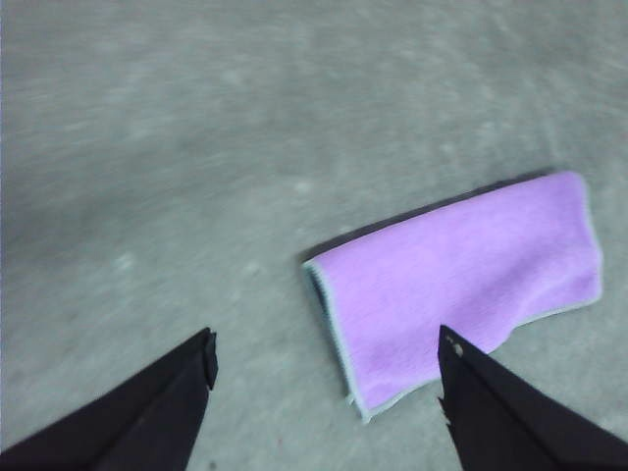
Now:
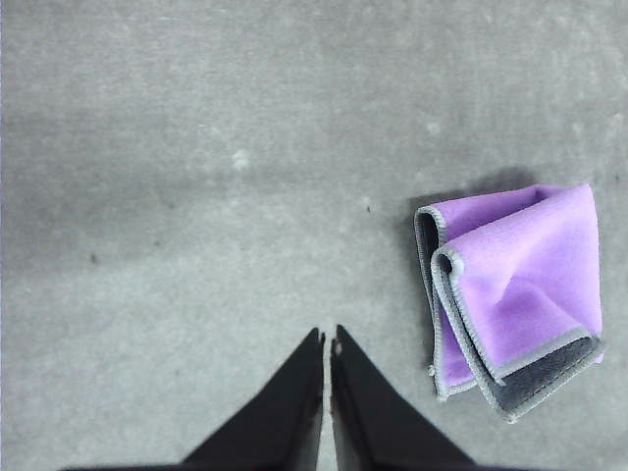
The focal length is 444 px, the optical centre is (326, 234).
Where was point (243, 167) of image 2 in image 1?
[130, 268]
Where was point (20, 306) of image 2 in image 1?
out of view
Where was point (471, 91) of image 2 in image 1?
[333, 144]
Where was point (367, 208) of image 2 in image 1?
[255, 272]
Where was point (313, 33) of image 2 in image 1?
[171, 137]
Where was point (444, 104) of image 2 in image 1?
[310, 162]
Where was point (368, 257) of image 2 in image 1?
[265, 315]
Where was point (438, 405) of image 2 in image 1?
[361, 428]
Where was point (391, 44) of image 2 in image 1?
[246, 125]
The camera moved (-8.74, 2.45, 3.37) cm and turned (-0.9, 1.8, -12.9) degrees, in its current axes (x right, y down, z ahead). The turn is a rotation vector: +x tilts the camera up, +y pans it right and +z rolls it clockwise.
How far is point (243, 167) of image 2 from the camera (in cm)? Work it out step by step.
Same point in image 1: (130, 268)
Lens distortion: small
Without the rotation = (130, 268) rotated by (0.9, -1.8, 12.9) degrees = (111, 215)
Shift in x = 111 − 243 = -132 px
Pixels from centre = 111 − 326 = -215 px
Depth = (focal length × move right − pixels from centre × move ahead) / shift = (444 × (-8.74) − (-215) × 3.37) / (-132) = (-3880.56 − (-724.55)) / (-132) = -3156.01 / (-132) = 23.9 cm
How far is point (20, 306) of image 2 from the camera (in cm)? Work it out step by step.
Same point in image 1: out of view, so can't triangulate
Depth by eye ≈ 20.2 cm
